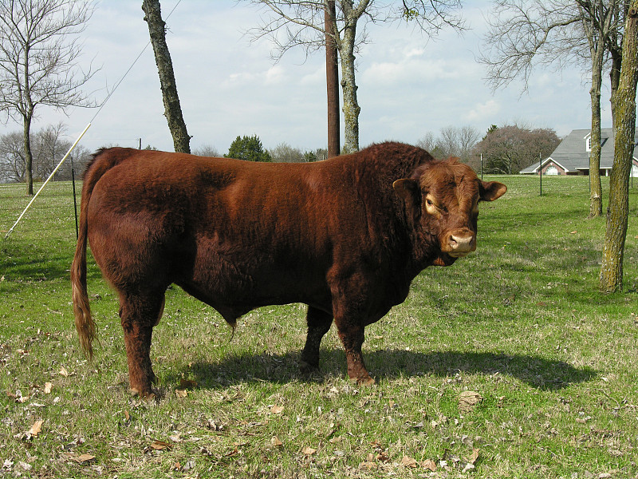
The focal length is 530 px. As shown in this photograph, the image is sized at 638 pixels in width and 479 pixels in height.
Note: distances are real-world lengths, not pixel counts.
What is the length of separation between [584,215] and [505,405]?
63.4 ft

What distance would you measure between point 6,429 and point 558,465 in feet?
15.9

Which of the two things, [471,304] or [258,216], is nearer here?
[258,216]

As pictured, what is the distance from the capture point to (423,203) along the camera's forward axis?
5.61m

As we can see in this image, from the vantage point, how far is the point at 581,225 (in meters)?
19.5

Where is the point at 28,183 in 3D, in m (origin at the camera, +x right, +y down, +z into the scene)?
(-16.82, -3.25, 30.53)

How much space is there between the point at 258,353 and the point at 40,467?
3.23 meters

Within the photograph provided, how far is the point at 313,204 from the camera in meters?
5.62

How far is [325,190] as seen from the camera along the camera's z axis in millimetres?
5707

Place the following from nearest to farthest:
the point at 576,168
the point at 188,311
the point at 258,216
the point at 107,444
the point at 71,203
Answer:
the point at 107,444, the point at 258,216, the point at 188,311, the point at 71,203, the point at 576,168

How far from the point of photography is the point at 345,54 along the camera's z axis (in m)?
14.0

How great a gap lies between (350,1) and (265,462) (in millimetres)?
13199

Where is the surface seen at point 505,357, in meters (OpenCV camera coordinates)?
(2.48, 1.57, 7.03)

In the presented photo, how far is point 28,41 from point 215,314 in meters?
27.6

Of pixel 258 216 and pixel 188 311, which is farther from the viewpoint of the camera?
pixel 188 311

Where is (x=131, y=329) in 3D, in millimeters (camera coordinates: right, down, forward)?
(-1913, 918, 5395)

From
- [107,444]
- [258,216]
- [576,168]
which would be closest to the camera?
[107,444]

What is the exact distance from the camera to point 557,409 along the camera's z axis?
536 centimetres

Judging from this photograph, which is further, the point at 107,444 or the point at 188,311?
the point at 188,311

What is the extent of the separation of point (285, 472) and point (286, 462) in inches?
4.0

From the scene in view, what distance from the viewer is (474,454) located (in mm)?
4504

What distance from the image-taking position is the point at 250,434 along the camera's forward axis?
4805mm

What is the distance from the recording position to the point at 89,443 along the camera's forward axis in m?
4.60
